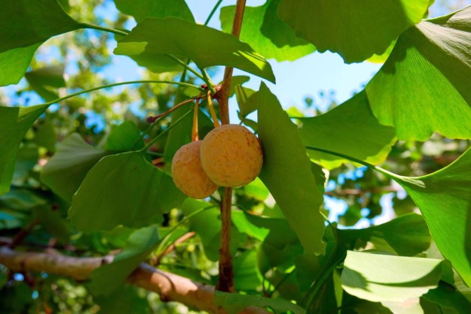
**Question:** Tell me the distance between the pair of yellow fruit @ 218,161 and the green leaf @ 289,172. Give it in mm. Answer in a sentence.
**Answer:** My estimate is 28 millimetres.

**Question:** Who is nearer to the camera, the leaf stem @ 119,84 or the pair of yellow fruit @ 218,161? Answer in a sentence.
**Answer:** That would be the pair of yellow fruit.

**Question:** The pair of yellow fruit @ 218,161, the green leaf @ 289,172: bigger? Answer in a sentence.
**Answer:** I'd go with the green leaf.

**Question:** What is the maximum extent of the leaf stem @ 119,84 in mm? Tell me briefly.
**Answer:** Roughly 73 millimetres.

